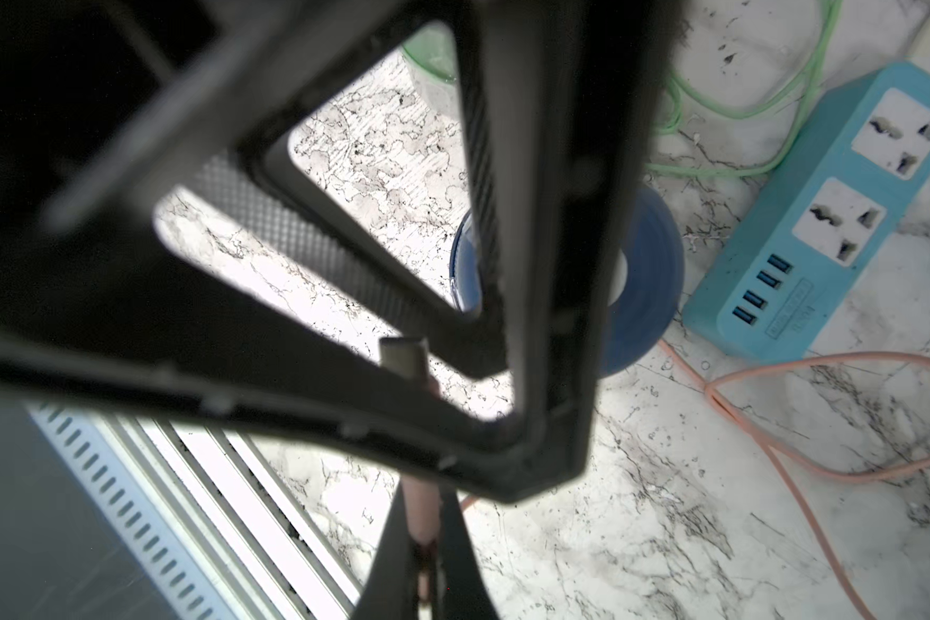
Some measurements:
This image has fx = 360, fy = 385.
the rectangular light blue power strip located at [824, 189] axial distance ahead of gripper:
0.132 m.
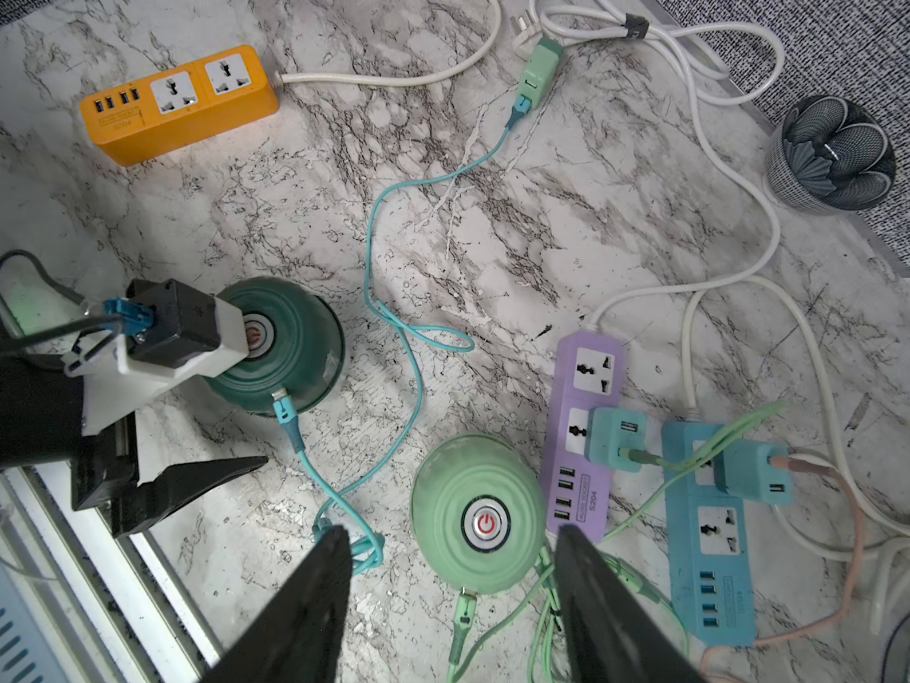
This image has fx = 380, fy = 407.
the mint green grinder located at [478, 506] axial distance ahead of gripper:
0.098 m.
